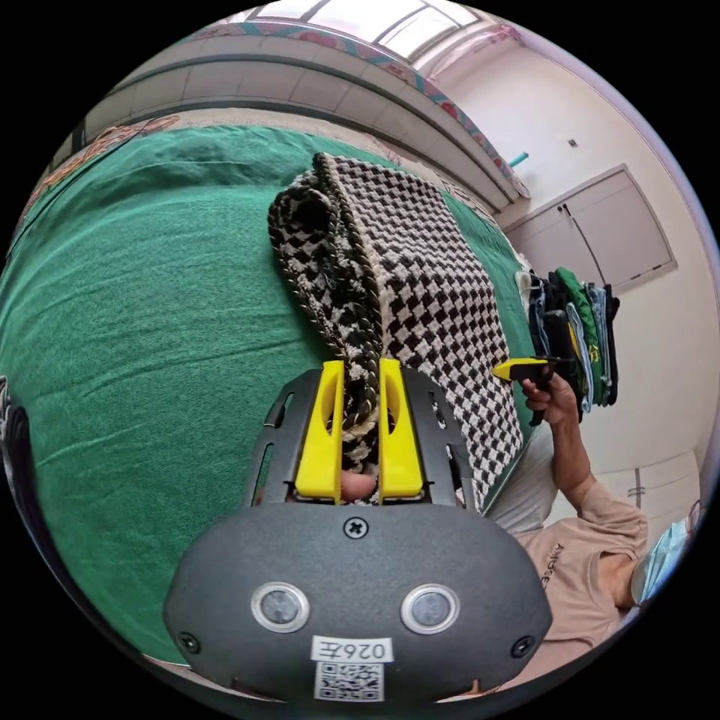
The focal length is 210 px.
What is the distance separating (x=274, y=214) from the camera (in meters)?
0.191

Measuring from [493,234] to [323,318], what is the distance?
1033mm

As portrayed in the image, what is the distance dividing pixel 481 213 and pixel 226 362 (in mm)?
1310

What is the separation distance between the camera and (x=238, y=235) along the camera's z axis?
19.5 centimetres

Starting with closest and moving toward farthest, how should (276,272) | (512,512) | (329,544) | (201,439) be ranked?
(329,544)
(201,439)
(276,272)
(512,512)

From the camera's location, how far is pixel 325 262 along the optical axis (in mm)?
213

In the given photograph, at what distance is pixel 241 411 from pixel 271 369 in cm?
4.7

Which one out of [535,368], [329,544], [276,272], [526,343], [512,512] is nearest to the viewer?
[329,544]

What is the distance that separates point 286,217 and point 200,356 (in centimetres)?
18.1

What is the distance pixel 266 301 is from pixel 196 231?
135 mm

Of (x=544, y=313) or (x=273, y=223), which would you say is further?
(x=544, y=313)

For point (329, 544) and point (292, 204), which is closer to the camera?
point (329, 544)

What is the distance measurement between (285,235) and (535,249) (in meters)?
3.019

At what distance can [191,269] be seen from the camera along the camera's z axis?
0.162 meters

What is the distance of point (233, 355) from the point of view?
0.565 ft

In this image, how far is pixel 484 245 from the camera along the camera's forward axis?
65.9 cm

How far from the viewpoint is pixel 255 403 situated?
0.173 metres

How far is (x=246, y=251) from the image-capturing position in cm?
19.6

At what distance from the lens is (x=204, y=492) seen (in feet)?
0.429

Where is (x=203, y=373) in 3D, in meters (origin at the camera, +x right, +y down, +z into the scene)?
(-0.140, 0.007, 0.155)

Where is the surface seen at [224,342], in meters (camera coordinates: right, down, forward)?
(-0.127, -0.022, 0.170)

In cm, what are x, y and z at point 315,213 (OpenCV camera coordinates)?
(-5.7, -18.4, 21.3)

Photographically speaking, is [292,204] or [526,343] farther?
[526,343]
